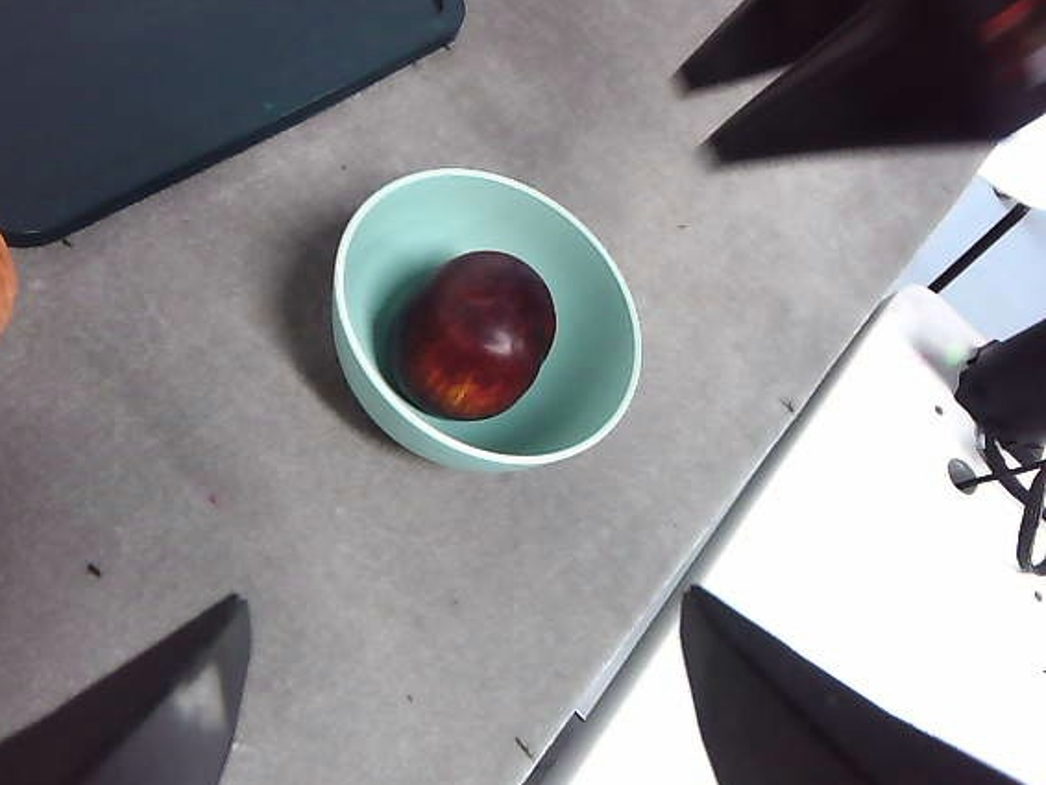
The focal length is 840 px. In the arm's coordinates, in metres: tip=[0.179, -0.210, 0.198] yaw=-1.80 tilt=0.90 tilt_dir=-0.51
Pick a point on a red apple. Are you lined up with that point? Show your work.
Red apple: pixel (477, 329)
Where the gripper would land if lowered vertically: (289, 755)
Error right in the image ≈ 0.043 m
Error up in the image ≈ 0.134 m
Image right, in the arm's axes = (cos(yaw), sin(yaw)) = (cos(-1.80), sin(-1.80)) = (-0.227, -0.974)
Image up, in the arm's axes = (-sin(yaw), cos(yaw)) = (0.974, -0.227)
Move = error right × image right + error up × image up = 0.043 × (-0.227, -0.974) + 0.134 × (0.974, -0.227) = (0.121, -0.072) m
Goal = tip + move = (0.179, -0.210) + (0.121, -0.072) = (0.300, -0.282) m
Length of the move = √(0.121² + (-0.072)²) = 0.141 m
Lined up (within 0.02 m)? 0.141 ≥ 0.02, so no
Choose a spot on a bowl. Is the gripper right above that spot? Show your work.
Bowl: pixel (424, 218)
Where the gripper would land if lowered vertically: (289, 755)
Error right in the image ≈ 0.027 m
Error up in the image ≈ 0.195 m
Image right, in the arm's axes = (cos(yaw), sin(yaw)) = (cos(-1.80), sin(-1.80)) = (-0.227, -0.974)
Image up, in the arm's axes = (-sin(yaw), cos(yaw)) = (0.974, -0.227)
Move = error right × image right + error up × image up = 0.027 × (-0.227, -0.974) + 0.195 × (0.974, -0.227) = (0.184, -0.071) m
Goal = tip + move = (0.179, -0.210) + (0.184, -0.071) = (0.363, -0.281) m
Length of the move = √(0.184² + (-0.071)²) = 0.197 m
Lined up (within 0.02 m)? 0.197 ≥ 0.02, so no
